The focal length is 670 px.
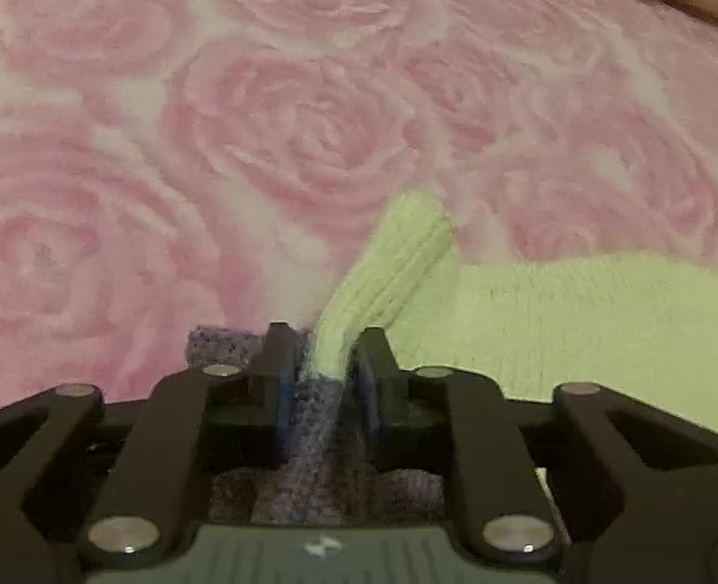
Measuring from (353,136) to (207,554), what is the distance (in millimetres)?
225

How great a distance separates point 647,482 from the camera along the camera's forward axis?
71mm

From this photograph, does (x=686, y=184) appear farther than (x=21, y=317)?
Yes

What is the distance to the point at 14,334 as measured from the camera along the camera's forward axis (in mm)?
165

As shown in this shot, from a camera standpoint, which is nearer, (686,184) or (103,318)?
(103,318)

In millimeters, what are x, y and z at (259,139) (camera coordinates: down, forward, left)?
(-58, 249, 38)

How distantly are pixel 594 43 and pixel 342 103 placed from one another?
223 millimetres

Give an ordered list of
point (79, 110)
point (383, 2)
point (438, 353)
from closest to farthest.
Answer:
1. point (438, 353)
2. point (79, 110)
3. point (383, 2)

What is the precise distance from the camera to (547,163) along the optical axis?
29.9 centimetres

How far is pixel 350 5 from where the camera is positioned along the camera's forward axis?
339 millimetres

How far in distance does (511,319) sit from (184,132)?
13.5 cm

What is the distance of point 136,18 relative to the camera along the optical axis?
0.274 meters

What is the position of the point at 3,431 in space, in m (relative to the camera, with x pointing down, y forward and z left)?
(0.021, 0.082, 0.048)

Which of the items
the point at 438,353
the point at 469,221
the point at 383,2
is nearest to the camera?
the point at 438,353

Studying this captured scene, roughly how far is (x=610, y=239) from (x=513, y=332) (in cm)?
10.5

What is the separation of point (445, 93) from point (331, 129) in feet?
0.246

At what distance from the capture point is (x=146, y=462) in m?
0.077

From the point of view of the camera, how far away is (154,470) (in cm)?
7.6

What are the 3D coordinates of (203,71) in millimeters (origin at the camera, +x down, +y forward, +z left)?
(-91, 264, 65)

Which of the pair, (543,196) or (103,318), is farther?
(543,196)

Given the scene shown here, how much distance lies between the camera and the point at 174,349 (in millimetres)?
181

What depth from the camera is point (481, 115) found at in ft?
1.008

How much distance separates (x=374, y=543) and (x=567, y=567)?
0.79 inches
